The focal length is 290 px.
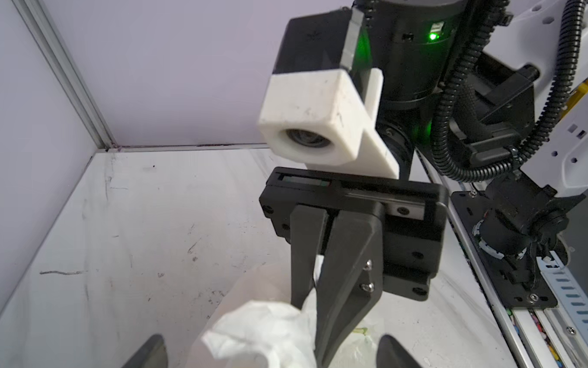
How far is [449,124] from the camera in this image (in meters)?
0.20

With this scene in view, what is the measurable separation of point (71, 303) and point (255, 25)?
523 millimetres

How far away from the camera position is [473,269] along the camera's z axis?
1.587 feet

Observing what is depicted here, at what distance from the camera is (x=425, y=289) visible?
0.561 ft

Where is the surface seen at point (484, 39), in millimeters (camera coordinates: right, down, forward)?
(106, -75, 172)

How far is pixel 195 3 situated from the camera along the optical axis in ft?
1.64

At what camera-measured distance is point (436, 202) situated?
5.83 inches

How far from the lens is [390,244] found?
168 millimetres

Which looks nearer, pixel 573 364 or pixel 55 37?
pixel 573 364

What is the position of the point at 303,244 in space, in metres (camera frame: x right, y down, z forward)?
(0.004, 0.029, 0.151)

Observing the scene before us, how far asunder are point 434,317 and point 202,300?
33.1cm

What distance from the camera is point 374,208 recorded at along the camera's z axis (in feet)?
0.49

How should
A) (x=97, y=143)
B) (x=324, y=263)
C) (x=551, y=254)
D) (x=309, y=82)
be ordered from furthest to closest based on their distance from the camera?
(x=97, y=143)
(x=551, y=254)
(x=324, y=263)
(x=309, y=82)

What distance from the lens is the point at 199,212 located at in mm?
528

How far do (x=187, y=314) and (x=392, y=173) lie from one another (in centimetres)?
37.2

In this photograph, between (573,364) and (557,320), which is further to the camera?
(557,320)

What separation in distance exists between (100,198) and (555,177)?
2.307 ft

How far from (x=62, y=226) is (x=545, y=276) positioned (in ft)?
2.62

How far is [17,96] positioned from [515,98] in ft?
2.18

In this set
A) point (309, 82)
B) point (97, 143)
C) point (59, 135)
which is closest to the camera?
point (309, 82)

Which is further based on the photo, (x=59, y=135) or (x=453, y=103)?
(x=59, y=135)

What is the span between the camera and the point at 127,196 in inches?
21.57

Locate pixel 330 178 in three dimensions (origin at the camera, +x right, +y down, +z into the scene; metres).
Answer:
(0.021, -0.003, 0.171)
